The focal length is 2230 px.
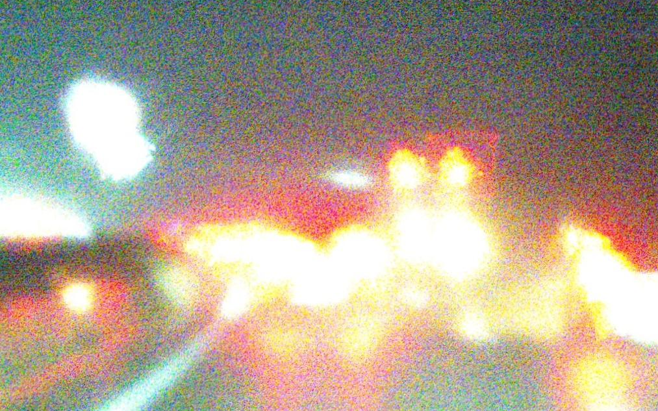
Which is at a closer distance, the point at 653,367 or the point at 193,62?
the point at 653,367

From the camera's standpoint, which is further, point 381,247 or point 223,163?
point 223,163

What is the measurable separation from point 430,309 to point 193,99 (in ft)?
18.0

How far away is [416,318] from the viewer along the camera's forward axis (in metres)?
34.5

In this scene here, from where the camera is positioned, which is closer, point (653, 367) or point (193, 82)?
point (653, 367)

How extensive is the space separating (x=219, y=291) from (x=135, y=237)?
5.33 feet

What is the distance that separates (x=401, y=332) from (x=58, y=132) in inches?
264

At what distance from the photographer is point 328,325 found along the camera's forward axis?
34.4 metres

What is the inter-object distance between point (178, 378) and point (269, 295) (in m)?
11.2

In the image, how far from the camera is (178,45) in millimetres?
36865

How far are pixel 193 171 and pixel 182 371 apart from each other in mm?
12940

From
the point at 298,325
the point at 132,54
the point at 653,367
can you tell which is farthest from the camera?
the point at 132,54

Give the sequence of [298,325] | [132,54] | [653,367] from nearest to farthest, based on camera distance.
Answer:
[653,367], [298,325], [132,54]

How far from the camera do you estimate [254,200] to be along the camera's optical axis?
36927 millimetres

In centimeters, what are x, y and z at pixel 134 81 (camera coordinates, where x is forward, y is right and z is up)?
(3683, -320, 203)

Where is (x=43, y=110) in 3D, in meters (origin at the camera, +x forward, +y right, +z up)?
(36.65, -4.65, 1.53)

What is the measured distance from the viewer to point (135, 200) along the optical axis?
3684 centimetres

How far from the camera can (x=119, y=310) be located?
36.7m

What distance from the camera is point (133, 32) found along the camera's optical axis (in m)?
36.8

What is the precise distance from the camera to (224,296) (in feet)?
113

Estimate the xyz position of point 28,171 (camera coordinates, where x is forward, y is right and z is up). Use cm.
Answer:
(3666, -489, 55)

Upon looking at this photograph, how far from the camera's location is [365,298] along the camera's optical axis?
3447 centimetres

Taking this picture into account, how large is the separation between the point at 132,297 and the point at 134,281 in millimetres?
264
